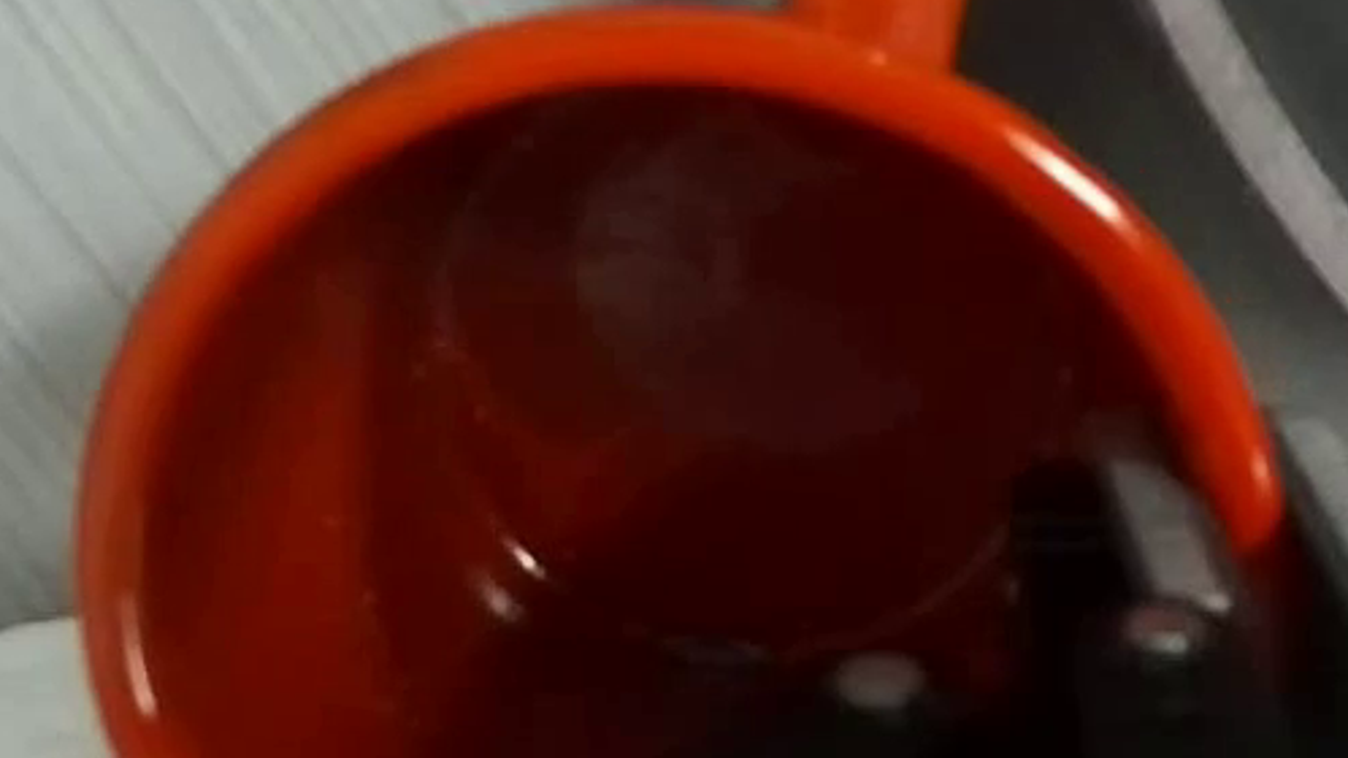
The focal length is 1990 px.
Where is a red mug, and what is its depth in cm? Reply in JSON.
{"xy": [626, 334], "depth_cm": 19.3}
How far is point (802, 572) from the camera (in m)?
0.20
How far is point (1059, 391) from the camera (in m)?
0.20
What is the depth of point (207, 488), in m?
0.16
